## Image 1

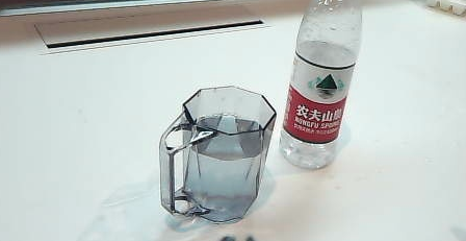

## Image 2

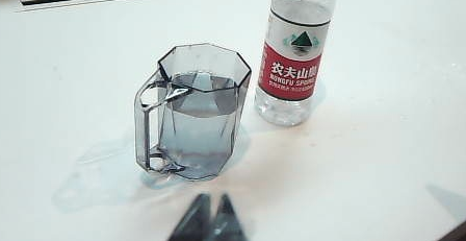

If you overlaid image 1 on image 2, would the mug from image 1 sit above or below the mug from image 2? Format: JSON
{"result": "below"}
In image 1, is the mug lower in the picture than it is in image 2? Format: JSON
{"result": "yes"}
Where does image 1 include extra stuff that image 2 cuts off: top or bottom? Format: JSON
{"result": "top"}
